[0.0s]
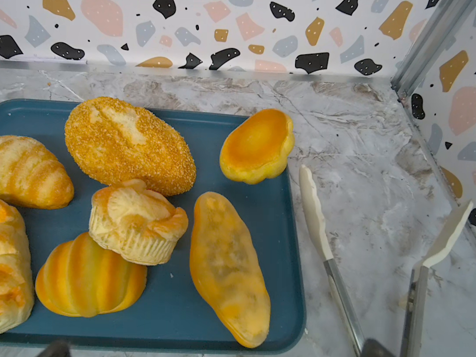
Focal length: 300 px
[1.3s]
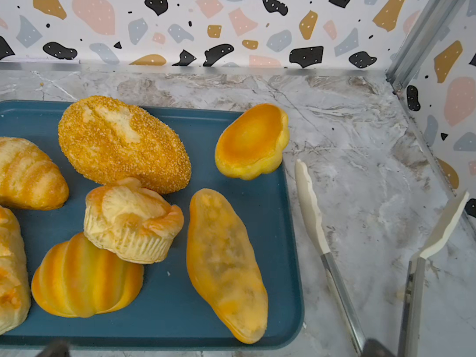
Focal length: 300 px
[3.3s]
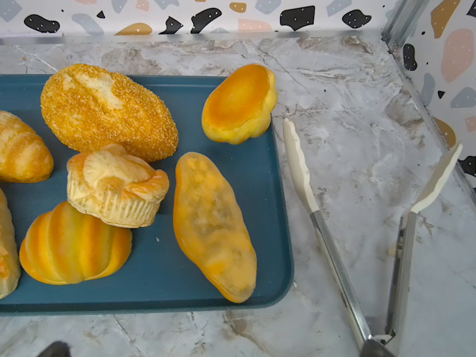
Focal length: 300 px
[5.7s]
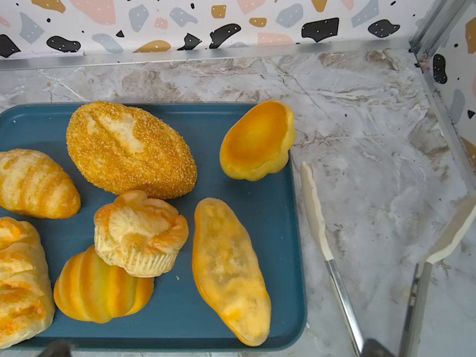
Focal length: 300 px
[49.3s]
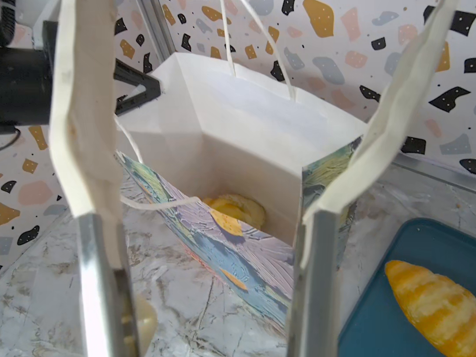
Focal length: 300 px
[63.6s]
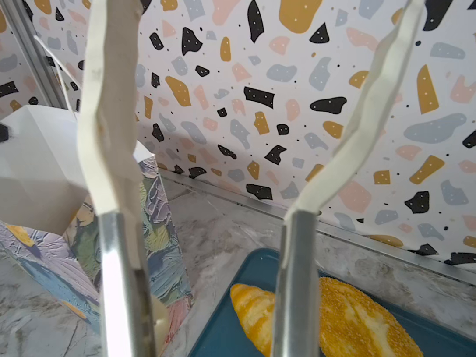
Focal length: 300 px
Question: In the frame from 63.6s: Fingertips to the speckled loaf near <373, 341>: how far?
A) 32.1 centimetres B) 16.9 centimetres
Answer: A

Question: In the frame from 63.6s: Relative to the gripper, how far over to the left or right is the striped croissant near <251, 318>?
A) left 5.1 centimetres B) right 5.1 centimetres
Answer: B

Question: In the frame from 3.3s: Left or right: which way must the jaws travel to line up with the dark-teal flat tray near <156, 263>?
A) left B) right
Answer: A

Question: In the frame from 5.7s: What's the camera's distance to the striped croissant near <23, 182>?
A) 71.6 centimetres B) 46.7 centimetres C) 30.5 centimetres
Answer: C

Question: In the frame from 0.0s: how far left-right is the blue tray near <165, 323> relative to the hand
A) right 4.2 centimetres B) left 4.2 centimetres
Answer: B

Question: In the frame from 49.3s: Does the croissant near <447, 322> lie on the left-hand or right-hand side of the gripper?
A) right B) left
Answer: A

